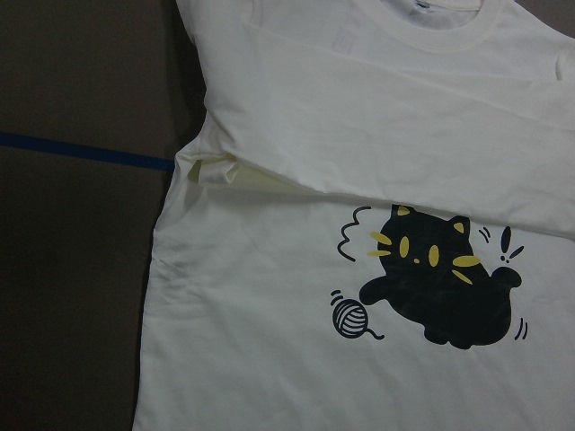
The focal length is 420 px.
**The spot at pixel column 231, row 401 — depth?**
roughly 30.0 cm

**How far is the spot at pixel column 231, row 401 from the spot at pixel column 230, row 154?**
roughly 17.9 cm

**Looking at this photo, what's the depth of the spot at pixel column 253, row 393?**
roughly 30.5 cm

**what depth is the spot at pixel column 280, row 372 at**
roughly 31.3 cm

**How far off is the spot at pixel column 280, row 372 from the spot at pixel column 253, row 393?**
roughly 2.5 cm

**What depth does the camera see the spot at pixel column 233, row 111 at?**
roughly 31.9 cm

**Camera distance of the spot at pixel column 230, row 154?**
roughly 31.0 cm

**How far back from the lens is the spot at pixel column 154, row 259?**
roughly 30.7 cm

